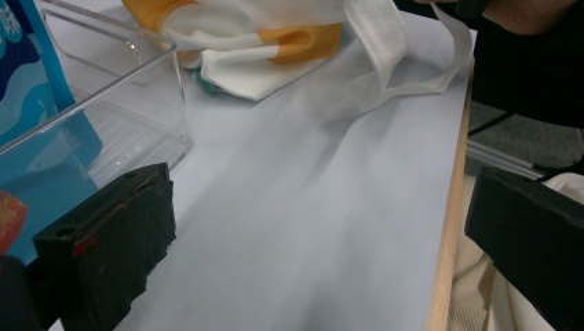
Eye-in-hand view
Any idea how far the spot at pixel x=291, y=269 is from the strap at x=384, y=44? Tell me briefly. They're about 13.2 centimeters apart.
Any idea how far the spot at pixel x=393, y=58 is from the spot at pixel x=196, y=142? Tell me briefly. They're about 14.8 centimeters apart.
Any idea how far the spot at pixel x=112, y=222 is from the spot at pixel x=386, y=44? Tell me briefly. They're about 14.9 centimeters apart.
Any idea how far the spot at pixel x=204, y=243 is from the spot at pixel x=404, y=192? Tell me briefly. They're about 13.8 centimeters apart.
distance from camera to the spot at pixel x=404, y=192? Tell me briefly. It's roughly 21.1 centimeters from the lens.
